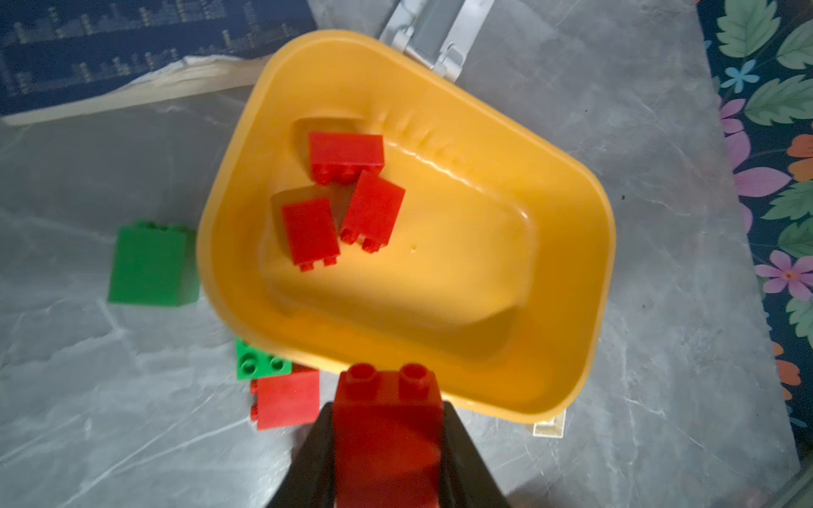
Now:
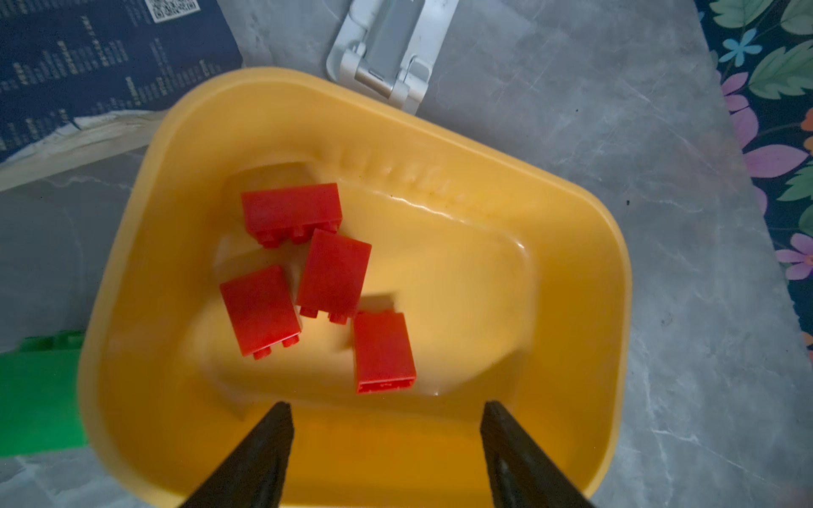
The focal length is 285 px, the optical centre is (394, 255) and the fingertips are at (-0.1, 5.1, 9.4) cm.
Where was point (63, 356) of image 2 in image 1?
[170, 236]
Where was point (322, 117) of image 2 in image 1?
[380, 78]
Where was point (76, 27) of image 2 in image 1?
out of view
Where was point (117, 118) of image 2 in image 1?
[215, 61]
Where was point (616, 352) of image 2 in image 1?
[594, 311]
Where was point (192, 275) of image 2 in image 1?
[263, 197]
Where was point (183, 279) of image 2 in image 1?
[257, 195]
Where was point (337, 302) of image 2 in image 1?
[374, 231]
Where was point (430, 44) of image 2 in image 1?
[466, 35]
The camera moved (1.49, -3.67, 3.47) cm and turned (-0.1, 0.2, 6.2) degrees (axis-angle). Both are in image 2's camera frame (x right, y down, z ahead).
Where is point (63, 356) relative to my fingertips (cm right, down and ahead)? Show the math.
Same point in image 1: (170, 236)
Lens distortion: small
Corrected for the turn = (170, 236) rotated by (0.1, -0.2, -6.2) degrees = (168, 260)
Parallax in x = 168 - 63 = 105 px
Pixels from centre = 168 - 394 = -226 px
Depth = (focal length * move right - pixels from centre * move ahead) / parallax = (285 * 1.49 - (-226) * 3.47) / 105 = (424.65 - (-784.22)) / 105 = 1208.87 / 105 = 11.5 cm
Right of the camera ~ -13.4 cm
Down from the camera ~ 3.8 cm
From the fingertips = (right, down, depth) - fingertips = (-13.4, 3.8, 11.5) - (-0.1, 5.1, 9.4) = (-13.3, -1.3, 2.1) cm
If I closed now, would that point be between the fingertips? no
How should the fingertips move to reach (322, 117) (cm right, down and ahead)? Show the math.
Same point in image 1: (380, 78)
Lens distortion: small
Corrected for the turn = (380, 78) rotated by (0.1, -0.2, -6.2) degrees = (360, 80)
Parallax in x = 360 - 322 = 38 px
Pixels from centre = 360 - 394 = -34 px
Depth = (focal length * move right - pixels from centre * move ahead) / parallax = (285 * 1.49 - (-34) * 3.47) / 38 = (424.65 - (-117.98)) / 38 = 542.63 / 38 = 14.3 cm
Right of the camera ~ -3.6 cm
Down from the camera ~ -6.5 cm
From the fingertips = (right, down, depth) - fingertips = (-3.6, -6.5, 14.3) - (-0.1, 5.1, 9.4) = (-3.5, -11.6, 4.9) cm
If I closed now, would that point be between the fingertips? no
